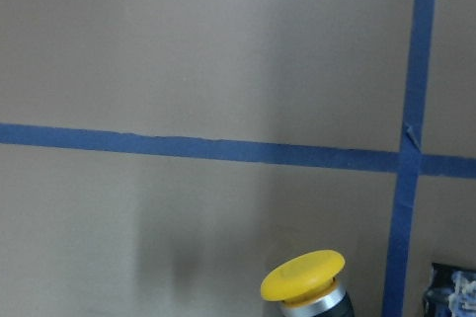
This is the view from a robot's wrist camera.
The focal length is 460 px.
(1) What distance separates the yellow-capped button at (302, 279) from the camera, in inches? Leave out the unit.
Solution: 7.3
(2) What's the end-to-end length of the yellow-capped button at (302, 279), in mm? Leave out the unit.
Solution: 37
